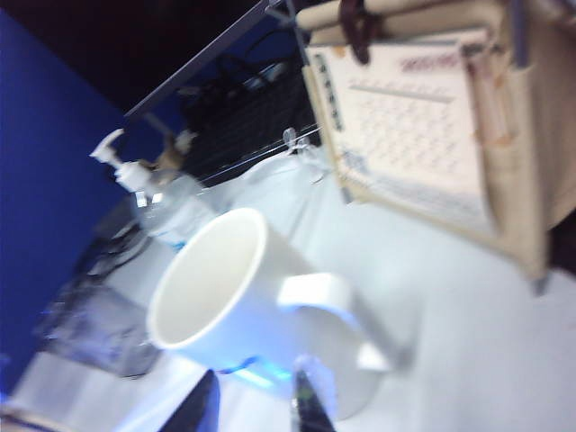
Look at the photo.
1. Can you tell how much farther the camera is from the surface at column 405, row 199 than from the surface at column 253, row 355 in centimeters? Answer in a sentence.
With the surface at column 253, row 355 set to zero depth, the surface at column 405, row 199 sits at 9.0 centimeters.
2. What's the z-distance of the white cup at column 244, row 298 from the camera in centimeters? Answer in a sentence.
The depth of the white cup at column 244, row 298 is 17.9 centimeters.
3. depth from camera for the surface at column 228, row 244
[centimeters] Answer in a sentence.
The distance between the lens and the surface at column 228, row 244 is 24.0 centimeters.
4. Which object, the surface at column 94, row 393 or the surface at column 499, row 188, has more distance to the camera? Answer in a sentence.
Between the surface at column 94, row 393 and the surface at column 499, row 188, the greater distance from the camera belongs to the surface at column 94, row 393.
